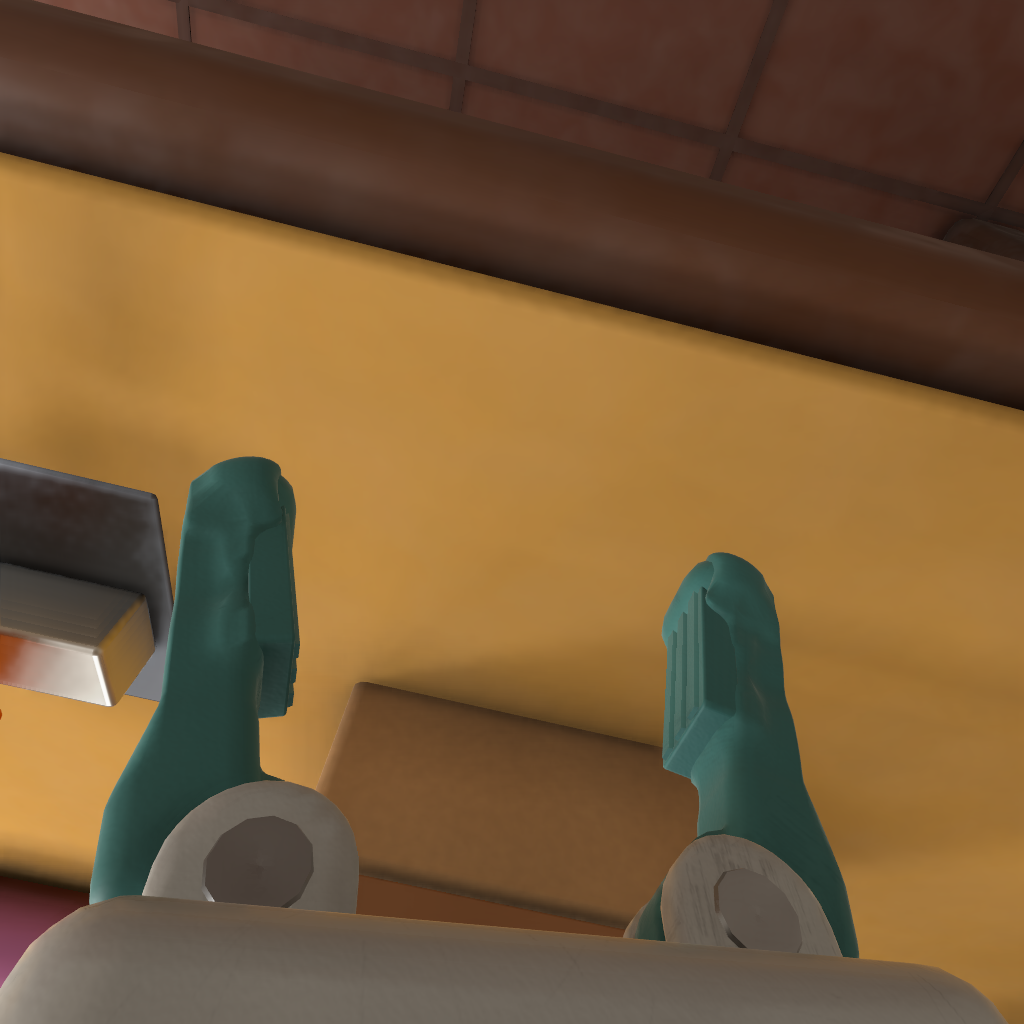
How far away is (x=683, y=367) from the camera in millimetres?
178

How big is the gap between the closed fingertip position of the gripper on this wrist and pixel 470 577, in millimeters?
113

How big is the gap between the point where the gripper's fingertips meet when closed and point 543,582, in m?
0.112

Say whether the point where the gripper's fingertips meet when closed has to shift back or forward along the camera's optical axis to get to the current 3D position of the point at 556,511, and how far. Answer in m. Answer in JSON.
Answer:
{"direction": "forward", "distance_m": 0.090}

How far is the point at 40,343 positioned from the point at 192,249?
6.4 centimetres

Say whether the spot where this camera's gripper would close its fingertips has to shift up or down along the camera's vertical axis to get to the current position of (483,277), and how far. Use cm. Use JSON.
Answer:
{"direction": "up", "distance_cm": 7.1}

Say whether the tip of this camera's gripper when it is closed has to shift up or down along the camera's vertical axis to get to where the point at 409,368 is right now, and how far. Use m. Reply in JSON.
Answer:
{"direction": "up", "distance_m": 0.050}

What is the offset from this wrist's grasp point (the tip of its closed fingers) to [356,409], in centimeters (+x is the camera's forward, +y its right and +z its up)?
(7.4, -4.4, 3.9)

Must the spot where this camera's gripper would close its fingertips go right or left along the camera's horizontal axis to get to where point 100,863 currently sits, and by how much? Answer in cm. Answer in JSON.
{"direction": "left", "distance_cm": 3.3}

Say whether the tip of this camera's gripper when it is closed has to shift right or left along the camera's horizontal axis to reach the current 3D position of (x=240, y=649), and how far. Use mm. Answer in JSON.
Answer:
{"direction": "left", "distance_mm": 30}

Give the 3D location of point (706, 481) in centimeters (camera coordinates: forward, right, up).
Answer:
(20.0, 6.1, 1.0)

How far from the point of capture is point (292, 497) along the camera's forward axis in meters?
0.107

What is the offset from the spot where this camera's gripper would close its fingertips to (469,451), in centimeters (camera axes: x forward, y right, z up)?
(7.9, -1.0, 2.7)

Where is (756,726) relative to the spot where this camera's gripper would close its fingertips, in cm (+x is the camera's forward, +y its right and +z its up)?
(-3.2, 3.8, -2.3)

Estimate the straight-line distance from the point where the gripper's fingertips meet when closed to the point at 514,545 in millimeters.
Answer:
100

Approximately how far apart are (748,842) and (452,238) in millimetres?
162

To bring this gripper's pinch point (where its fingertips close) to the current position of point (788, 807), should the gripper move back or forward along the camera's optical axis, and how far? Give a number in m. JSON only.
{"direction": "back", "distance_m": 0.041}

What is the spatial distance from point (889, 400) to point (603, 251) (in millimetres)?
90

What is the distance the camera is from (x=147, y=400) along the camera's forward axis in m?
0.203

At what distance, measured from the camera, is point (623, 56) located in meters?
0.796
